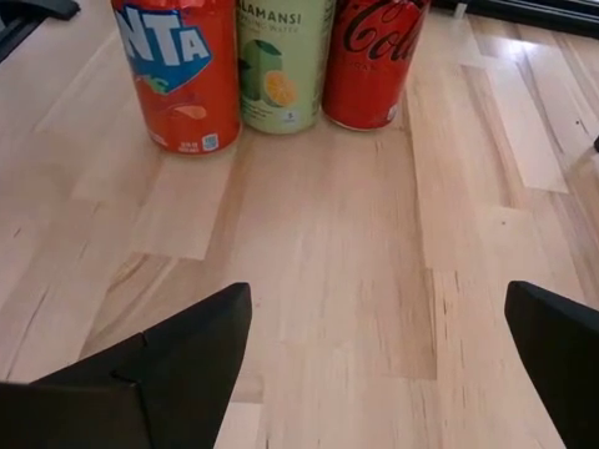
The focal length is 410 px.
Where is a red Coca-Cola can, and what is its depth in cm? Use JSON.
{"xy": [377, 24], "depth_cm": 26.4}
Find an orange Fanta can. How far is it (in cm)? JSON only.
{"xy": [177, 31], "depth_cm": 21.4}
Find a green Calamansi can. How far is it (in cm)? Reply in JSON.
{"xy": [282, 26], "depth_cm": 24.6}
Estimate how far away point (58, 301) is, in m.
0.21
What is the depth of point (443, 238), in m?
0.28
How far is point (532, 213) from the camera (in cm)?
31.6
